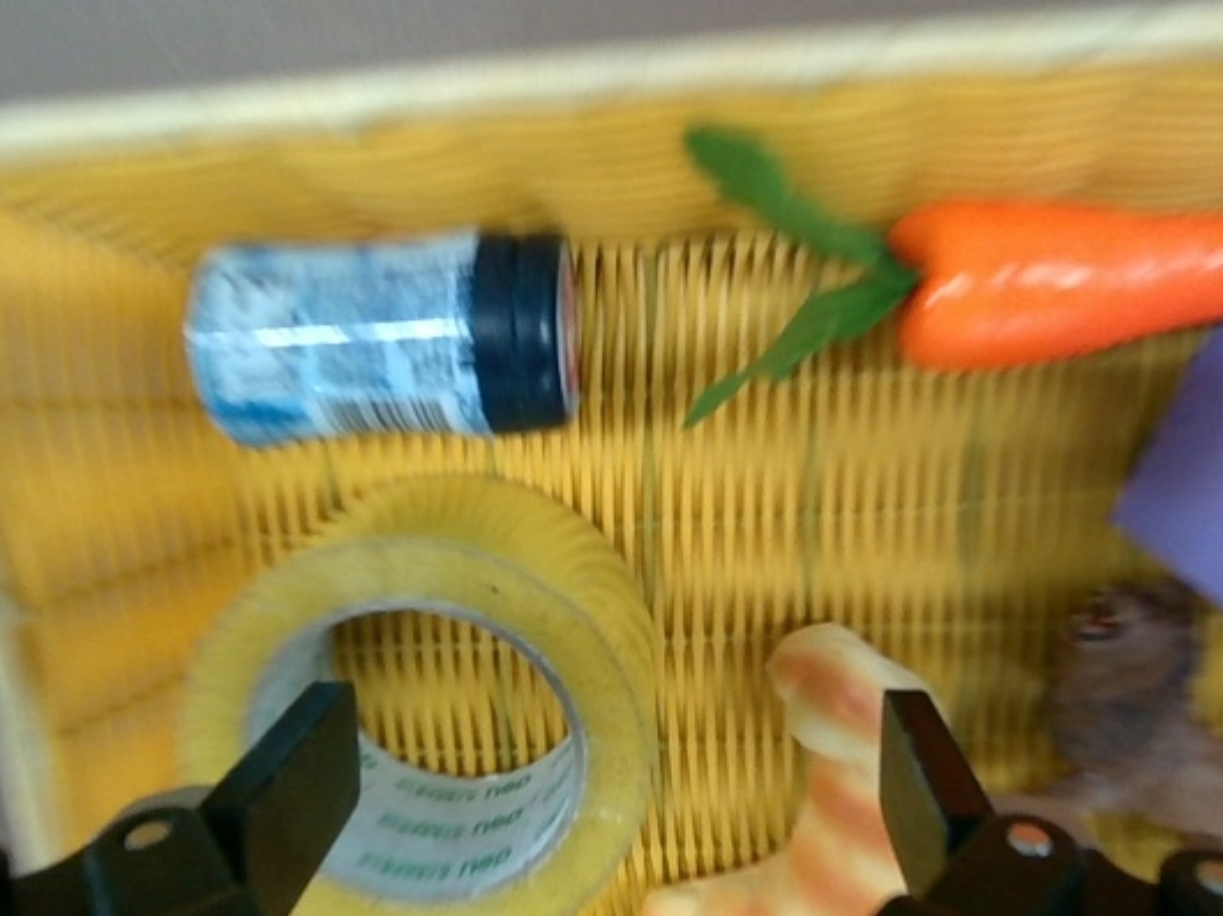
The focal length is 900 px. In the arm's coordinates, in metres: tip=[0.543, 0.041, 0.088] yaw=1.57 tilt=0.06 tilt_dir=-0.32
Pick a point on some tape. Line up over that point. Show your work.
Tape: at (504, 852)
Spot straight below the gripper: (647, 564)
Error right in the picture ≈ -0.036 m
Error up in the picture ≈ -0.065 m
Picture right, in the arm's axes = (cos(yaw), sin(yaw)) = (cos(1.57), sin(1.57)) = (0.001, 1.000)
Picture up, in the arm's axes = (-sin(yaw), cos(yaw)) = (-1.000, 0.001)
Move = error right × picture right + error up × picture up = -0.036 × (0.001, 1.000) + (-0.065) × (-1.000, 0.001) = (0.065, -0.036) m
New position = tip + move = (0.543, 0.041) + (0.065, -0.036) = (0.608, 0.005) m
Distance to move = √(0.065² + (-0.036)²) = 0.074 m
Lined up before moving (within 0.02 m)? 0.074 ≥ 0.02, so no
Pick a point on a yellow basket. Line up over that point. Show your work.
Yellow basket: at (919, 508)
Spot straight below the gripper: (647, 564)
Error right in the picture ≈ 0.071 m
Error up in the picture ≈ 0.014 m
Picture right, in the arm's axes = (cos(yaw), sin(yaw)) = (cos(1.57), sin(1.57)) = (0.001, 1.000)
Picture up, in the arm's axes = (-sin(yaw), cos(yaw)) = (-1.000, 0.001)
Move = error right × picture right + error up × picture up = 0.071 × (0.001, 1.000) + 0.014 × (-1.000, 0.001) = (-0.014, 0.071) m
New position = tip + move = (0.543, 0.041) + (-0.014, 0.071) = (0.529, 0.112) m
Distance to move = √((-0.014)² + 0.071²) = 0.072 m
Lined up before moving (within 0.02 m)? 0.072 ≥ 0.02, so no
